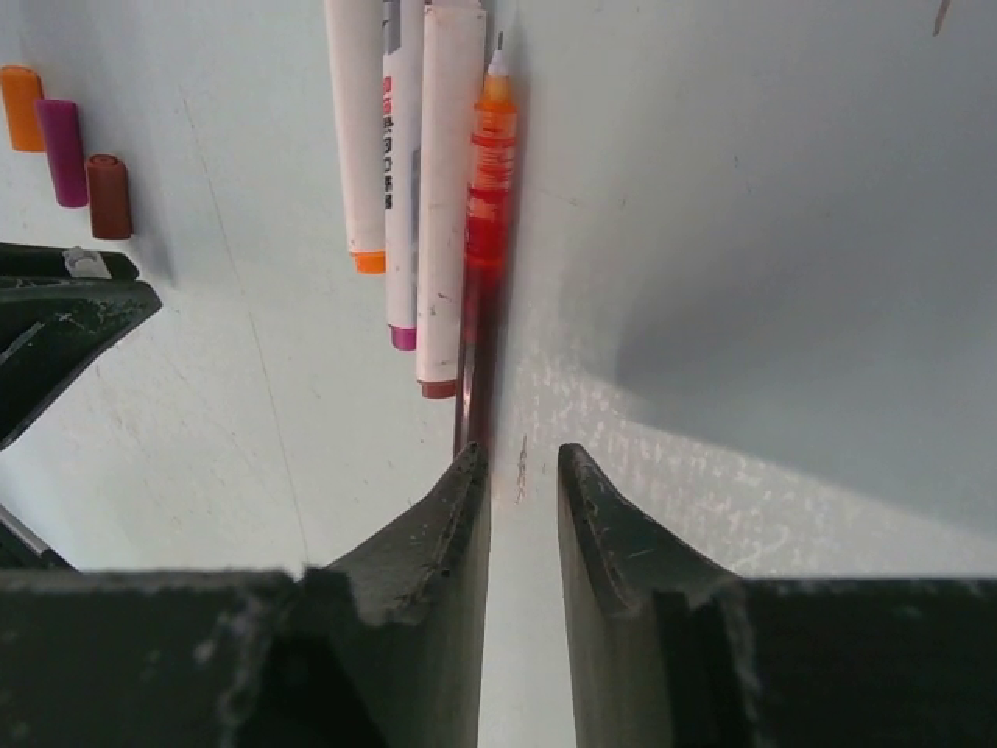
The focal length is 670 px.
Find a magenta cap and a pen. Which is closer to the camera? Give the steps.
Magenta cap: pixel (55, 109), depth ≈ 24.3 cm
Pen: pixel (494, 109), depth ≈ 13.6 cm
Compare the depths: 13.6 < 24.3
Closer: pen
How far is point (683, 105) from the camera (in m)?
0.12
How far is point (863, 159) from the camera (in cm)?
10.8
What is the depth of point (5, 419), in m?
0.23
